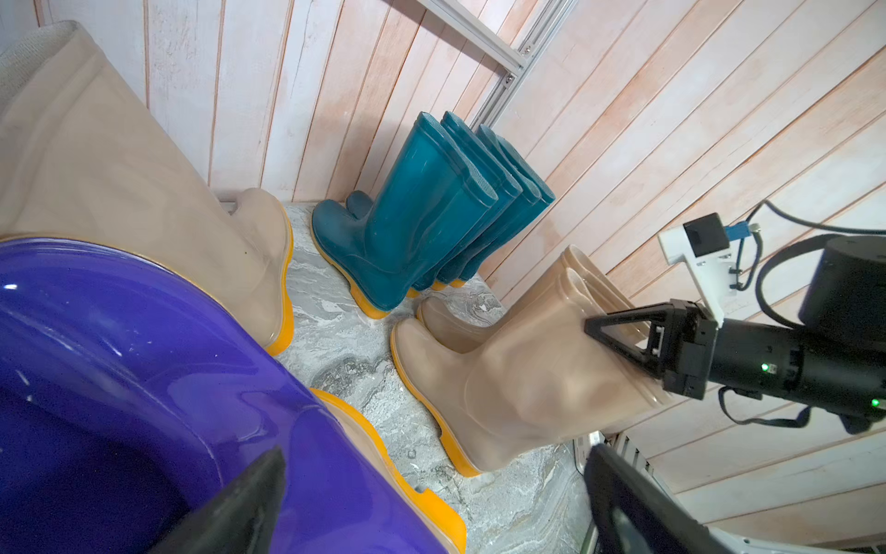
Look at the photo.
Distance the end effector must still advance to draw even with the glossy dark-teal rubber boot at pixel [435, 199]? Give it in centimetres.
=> 35.3
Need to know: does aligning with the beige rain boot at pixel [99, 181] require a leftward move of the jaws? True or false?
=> True
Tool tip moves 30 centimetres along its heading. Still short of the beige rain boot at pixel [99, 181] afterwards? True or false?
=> False
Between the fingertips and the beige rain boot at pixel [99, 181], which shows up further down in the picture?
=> The fingertips
